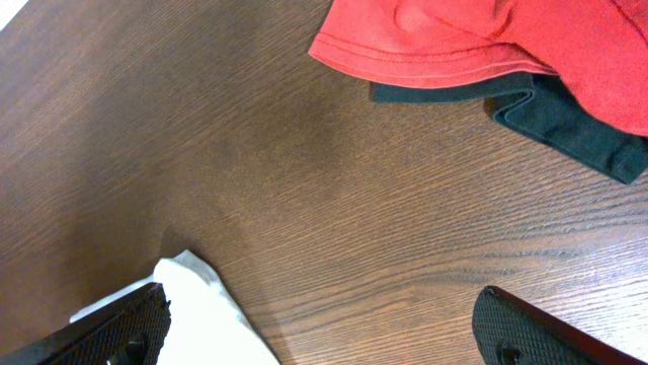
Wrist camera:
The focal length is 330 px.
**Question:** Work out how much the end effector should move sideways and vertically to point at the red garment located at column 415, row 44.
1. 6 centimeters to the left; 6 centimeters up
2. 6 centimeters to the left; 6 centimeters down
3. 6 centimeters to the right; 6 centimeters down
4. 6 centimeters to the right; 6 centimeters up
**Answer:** 4

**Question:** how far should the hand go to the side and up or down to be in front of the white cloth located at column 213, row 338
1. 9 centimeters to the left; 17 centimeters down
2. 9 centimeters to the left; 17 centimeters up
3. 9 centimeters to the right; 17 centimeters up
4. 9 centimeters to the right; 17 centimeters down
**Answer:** 1

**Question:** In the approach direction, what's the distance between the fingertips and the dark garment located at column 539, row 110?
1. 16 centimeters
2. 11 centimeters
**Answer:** 2

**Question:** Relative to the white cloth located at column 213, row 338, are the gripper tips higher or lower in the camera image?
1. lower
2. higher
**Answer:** 2

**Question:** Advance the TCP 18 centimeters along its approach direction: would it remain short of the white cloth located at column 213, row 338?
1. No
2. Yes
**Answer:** 1

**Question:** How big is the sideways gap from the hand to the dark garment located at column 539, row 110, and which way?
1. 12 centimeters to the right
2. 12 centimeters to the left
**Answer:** 1

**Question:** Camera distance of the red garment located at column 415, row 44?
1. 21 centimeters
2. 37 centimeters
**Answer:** 1

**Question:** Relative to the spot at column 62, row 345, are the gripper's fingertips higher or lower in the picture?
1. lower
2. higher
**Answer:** 2

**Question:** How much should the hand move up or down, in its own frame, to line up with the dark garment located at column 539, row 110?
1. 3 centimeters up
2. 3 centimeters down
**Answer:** 1

